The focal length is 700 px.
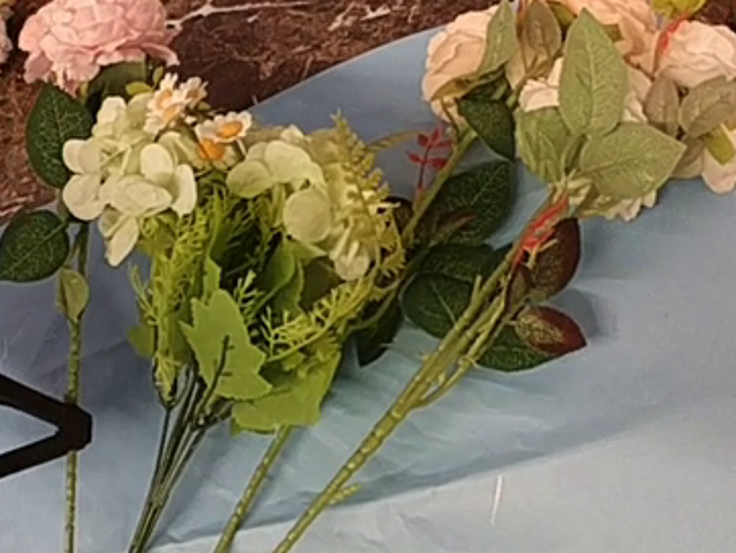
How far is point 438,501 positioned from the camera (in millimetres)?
281

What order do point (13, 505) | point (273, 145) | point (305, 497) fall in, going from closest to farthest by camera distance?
1. point (273, 145)
2. point (305, 497)
3. point (13, 505)

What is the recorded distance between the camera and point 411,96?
390 millimetres

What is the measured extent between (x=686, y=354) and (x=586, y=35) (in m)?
0.137

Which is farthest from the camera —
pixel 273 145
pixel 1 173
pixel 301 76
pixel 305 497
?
pixel 1 173

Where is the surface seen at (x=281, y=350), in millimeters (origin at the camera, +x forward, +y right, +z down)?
(273, -34, 29)

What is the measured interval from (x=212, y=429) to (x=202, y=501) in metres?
0.038

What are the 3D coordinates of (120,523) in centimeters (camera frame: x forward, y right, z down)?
(33.5, -13.0, 12.9)

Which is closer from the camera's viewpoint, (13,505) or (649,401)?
(649,401)

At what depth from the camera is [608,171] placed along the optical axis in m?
0.272

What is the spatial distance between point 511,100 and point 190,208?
0.160 metres

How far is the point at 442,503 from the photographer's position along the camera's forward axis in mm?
280

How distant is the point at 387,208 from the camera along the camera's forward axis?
0.279m

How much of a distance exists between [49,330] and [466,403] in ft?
0.923

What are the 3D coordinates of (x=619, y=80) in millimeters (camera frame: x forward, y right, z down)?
(261, 101, -79)

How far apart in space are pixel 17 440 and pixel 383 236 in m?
0.276

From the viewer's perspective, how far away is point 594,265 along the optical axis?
30.4 cm

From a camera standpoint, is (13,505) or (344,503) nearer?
(344,503)

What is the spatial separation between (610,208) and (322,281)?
12.7 cm

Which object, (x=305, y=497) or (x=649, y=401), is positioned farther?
(x=305, y=497)

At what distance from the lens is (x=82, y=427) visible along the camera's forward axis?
0.303 metres

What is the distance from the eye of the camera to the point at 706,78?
0.266m

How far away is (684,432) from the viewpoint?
25.7 cm
